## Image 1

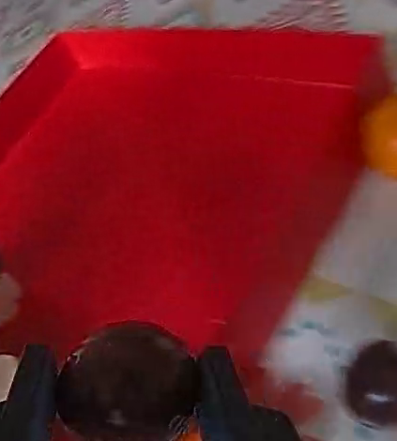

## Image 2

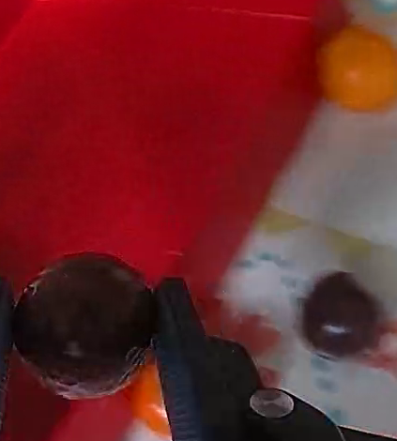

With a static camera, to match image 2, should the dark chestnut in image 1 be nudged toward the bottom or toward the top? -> toward the top
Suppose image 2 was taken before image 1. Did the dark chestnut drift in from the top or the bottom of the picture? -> the top
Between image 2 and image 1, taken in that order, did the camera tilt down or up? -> up
